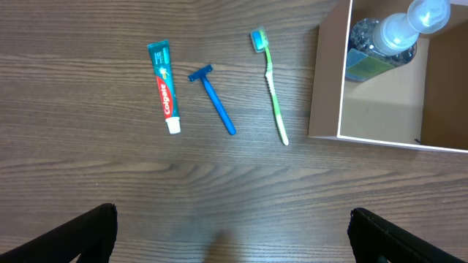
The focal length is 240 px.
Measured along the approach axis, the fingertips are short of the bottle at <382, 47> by 20.8 centimeters.
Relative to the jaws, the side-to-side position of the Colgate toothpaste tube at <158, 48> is 11.8 centimeters left.
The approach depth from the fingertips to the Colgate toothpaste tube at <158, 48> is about 31.6 centimeters.
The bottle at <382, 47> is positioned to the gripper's right.
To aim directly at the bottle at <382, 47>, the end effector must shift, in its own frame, up.
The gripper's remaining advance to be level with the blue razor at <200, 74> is 29.6 centimeters.
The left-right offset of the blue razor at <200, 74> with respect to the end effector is 5.2 centimeters left.
